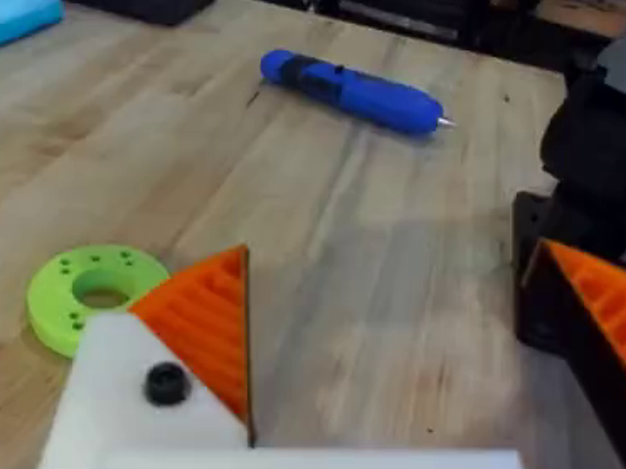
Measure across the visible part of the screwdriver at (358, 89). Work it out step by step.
Actual size ≈ 4.1 cm
Endpoints: (350, 111), (364, 74)
Size in the image = √((364 - 350)² + (111 - 74)²) = 40 px
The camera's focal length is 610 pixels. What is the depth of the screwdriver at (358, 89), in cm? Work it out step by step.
Distance from the camera = focal length × actual size / size in the image = 610 × 4.1 / 40 = 62.5 cm
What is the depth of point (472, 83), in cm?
78.5
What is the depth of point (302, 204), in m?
0.513
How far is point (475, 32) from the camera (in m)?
1.630
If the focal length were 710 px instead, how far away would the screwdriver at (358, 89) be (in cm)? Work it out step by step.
Distance from the camera = focal length × actual size / size in the image = 710 × 4.1 / 40 = 72.8 cm
